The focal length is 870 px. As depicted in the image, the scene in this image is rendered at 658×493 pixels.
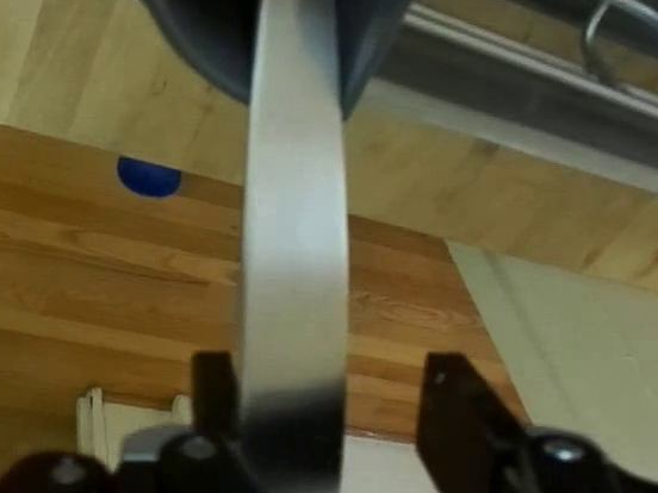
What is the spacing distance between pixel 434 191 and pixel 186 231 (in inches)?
47.22

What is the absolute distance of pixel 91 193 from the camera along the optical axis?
145.1 centimetres

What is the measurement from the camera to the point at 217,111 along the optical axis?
13.21 inches

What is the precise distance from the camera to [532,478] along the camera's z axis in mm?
125

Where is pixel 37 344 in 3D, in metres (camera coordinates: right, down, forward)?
(-0.571, 0.192, 1.650)

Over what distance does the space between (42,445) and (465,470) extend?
1.868 meters

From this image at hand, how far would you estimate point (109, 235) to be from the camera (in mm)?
1515

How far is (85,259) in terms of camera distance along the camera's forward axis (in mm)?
1539

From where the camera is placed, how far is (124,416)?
1.776m

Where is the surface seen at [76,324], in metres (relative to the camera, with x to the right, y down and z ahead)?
(-0.486, 0.149, 1.639)

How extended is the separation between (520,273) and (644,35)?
0.733 metres

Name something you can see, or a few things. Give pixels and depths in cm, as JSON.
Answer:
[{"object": "knife", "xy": [297, 218], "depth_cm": 15.2}]

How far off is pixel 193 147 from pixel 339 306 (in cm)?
20.4

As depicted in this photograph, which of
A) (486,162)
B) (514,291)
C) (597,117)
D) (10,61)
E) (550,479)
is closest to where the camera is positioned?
(550,479)

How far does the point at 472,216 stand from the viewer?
0.405 m

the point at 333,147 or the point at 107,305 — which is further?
the point at 107,305

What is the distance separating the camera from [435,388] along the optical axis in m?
0.166

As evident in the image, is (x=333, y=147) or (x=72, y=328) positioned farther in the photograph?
(x=72, y=328)
